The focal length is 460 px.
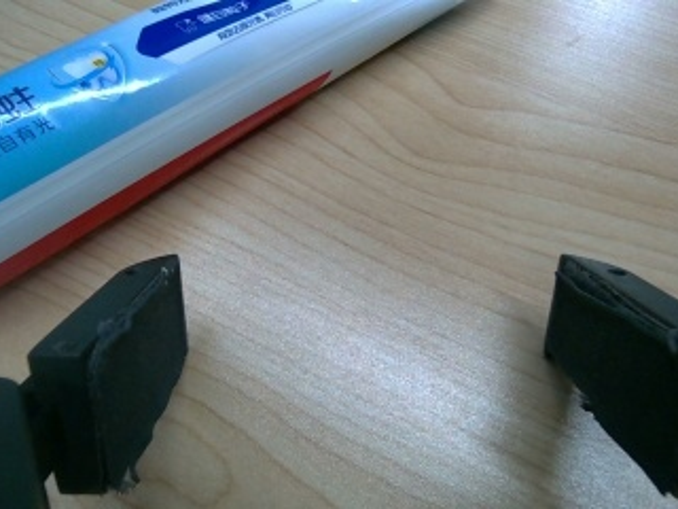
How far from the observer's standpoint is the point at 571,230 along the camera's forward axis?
0.393 ft

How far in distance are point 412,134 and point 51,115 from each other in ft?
0.298

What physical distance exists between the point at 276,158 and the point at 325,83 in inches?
1.06

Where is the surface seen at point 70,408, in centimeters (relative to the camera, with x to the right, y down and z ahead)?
(-3.5, 2.0, 5.9)

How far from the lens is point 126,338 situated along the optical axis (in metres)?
0.066

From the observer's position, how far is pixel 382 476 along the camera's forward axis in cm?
9.2

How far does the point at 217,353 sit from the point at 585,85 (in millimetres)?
135

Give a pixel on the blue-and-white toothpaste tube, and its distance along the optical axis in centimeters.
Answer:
(77, 117), 9.5 centimeters

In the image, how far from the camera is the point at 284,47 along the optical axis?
0.117 meters

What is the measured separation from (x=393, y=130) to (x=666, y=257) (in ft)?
0.255

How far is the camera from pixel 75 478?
0.061 meters

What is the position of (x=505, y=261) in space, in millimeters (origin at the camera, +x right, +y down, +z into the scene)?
(41, 2, 115)

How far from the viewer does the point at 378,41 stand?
5.39 inches

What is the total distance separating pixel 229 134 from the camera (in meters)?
0.119

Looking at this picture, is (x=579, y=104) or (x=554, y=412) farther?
(x=579, y=104)

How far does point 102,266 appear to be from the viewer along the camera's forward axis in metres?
0.113

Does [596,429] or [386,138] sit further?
[386,138]

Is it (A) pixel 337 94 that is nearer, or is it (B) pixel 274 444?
(B) pixel 274 444
